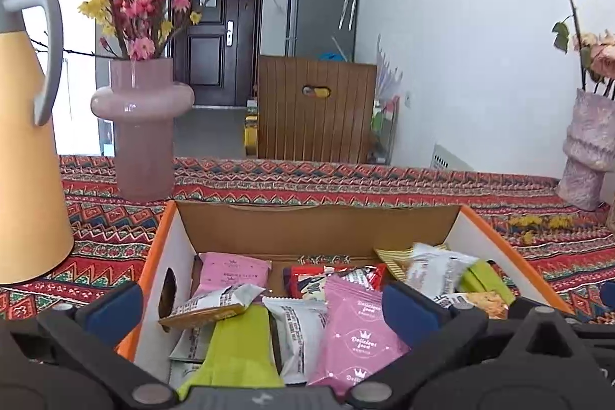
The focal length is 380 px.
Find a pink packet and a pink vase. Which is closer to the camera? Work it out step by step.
Pink packet: pixel (222, 270), depth ≈ 34.8 cm
Pink vase: pixel (143, 98), depth ≈ 46.2 cm
Comparison: 34.8 < 46.2
Closer to the camera: pink packet
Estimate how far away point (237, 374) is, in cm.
17.4
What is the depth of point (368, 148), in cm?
122.3
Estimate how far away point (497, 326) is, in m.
0.084
